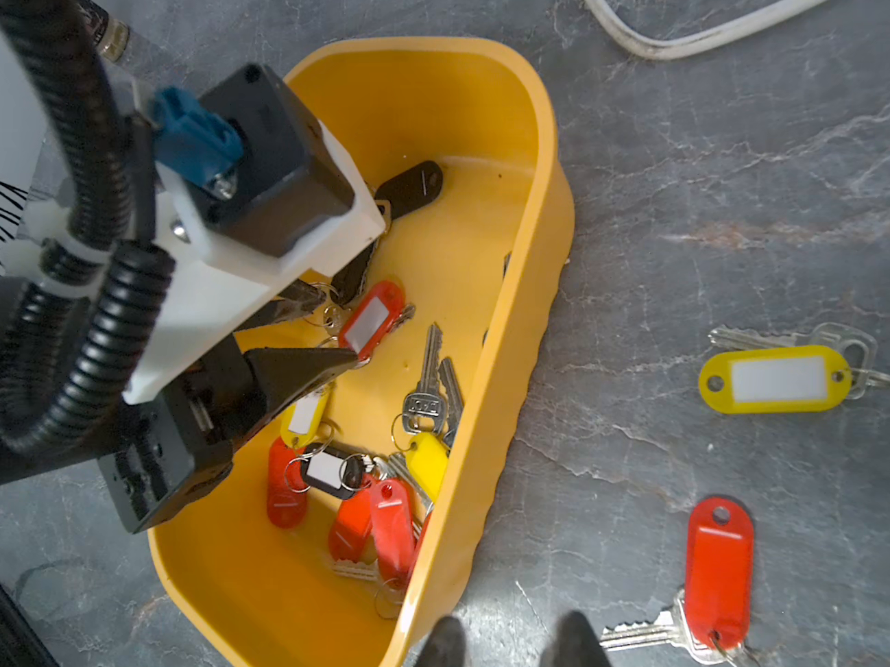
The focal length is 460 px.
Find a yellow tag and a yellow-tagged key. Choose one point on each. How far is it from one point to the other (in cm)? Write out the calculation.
Yellow tag: at (293, 428), depth: about 25.6 cm
Yellow-tagged key: at (786, 380), depth: about 16.7 cm
Gap across the image: about 22.3 cm
Depth gap = 25.6 - 16.7 = 8.9 cm
Total distance = sqrt(gap across the image^2 + depth gap^2) = sqrt(22.3^2 + 8.9^2) = 24.0 cm
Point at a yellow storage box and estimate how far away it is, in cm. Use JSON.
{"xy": [411, 100], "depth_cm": 21.3}
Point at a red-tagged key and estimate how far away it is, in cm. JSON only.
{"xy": [718, 577], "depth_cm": 16.9}
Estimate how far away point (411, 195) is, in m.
0.250
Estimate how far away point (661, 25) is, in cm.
21.0
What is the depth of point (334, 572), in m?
0.239
